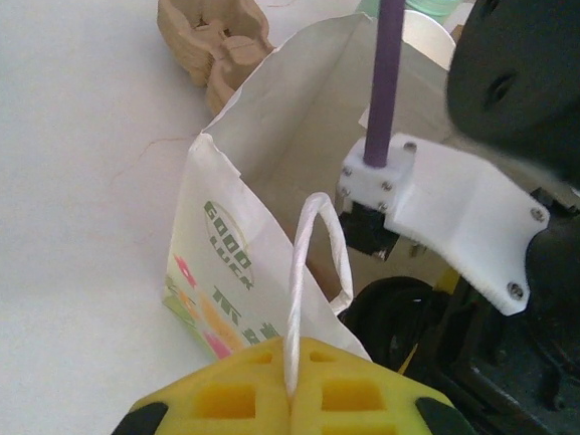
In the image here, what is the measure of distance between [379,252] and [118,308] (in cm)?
26.7

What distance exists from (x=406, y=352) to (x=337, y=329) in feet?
0.36

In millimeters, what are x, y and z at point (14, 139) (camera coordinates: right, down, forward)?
(-261, -74, 366)

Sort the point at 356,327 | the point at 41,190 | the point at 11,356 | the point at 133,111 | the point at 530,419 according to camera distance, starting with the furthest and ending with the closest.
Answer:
the point at 133,111, the point at 41,190, the point at 11,356, the point at 356,327, the point at 530,419

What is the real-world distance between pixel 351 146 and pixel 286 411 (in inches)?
7.55

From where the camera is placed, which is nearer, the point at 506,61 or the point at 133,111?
the point at 506,61

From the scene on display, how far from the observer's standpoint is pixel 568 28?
0.06 m

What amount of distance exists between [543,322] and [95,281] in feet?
1.08

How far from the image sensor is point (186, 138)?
1.409 feet

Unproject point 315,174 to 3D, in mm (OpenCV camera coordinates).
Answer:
(17, -30, 273)

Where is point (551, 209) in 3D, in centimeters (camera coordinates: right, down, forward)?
(11.0, -0.3, 16.7)

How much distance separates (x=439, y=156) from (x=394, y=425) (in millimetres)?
118

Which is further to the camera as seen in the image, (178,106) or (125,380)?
(178,106)

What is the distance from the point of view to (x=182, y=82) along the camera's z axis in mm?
457

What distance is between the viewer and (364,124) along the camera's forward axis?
0.22m

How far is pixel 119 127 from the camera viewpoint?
40.7cm

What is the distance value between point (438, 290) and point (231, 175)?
15.6 cm

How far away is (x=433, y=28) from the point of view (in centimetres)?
43.8

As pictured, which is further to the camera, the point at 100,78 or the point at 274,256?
the point at 100,78

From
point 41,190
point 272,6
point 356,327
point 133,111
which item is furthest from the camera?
point 272,6

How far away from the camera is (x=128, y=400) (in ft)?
1.03

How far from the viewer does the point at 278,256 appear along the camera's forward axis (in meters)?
0.14

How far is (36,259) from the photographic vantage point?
0.33m
